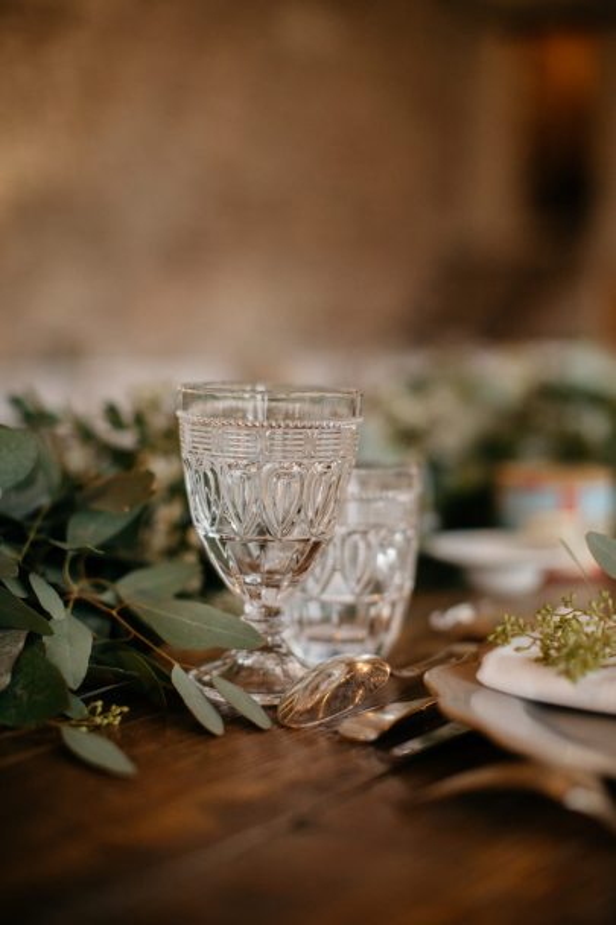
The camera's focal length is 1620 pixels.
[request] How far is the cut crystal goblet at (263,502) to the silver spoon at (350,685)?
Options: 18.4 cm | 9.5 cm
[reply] 9.5 cm
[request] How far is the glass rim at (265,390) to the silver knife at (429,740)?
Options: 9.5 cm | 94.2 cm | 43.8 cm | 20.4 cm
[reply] 20.4 cm
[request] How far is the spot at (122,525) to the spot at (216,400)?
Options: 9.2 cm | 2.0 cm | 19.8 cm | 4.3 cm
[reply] 9.2 cm
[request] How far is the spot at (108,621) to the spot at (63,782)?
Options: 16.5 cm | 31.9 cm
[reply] 16.5 cm
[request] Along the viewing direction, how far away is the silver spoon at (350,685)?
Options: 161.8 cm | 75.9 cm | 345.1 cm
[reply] 75.9 cm
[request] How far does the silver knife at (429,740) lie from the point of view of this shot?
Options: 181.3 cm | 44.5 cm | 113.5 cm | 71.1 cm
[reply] 71.1 cm
